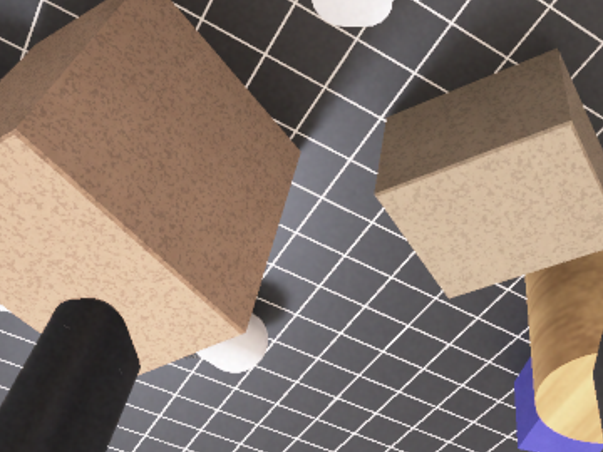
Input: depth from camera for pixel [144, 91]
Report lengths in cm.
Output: 21.5 cm.
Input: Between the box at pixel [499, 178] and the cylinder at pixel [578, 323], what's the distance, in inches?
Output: 2.6 in.
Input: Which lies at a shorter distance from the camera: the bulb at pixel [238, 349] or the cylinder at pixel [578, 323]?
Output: The cylinder.
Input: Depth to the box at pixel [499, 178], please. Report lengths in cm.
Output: 21.1 cm.
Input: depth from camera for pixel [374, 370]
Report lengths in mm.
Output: 355 mm.
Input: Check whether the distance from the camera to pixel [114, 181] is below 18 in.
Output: Yes.
